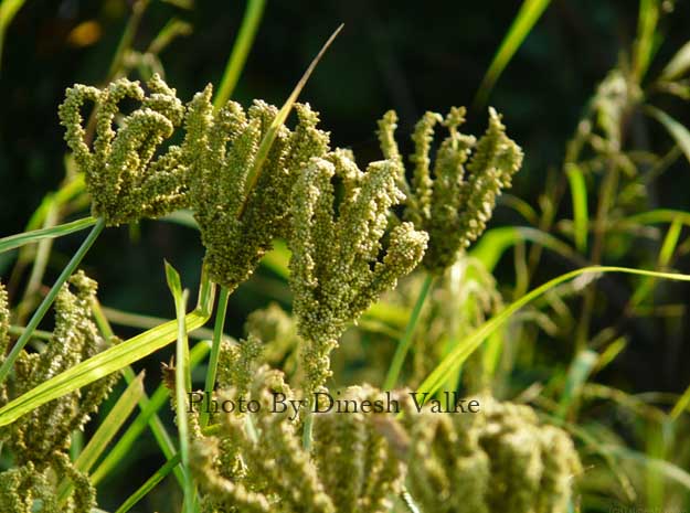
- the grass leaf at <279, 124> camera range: 26.0 in.
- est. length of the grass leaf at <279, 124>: 3.7 in.
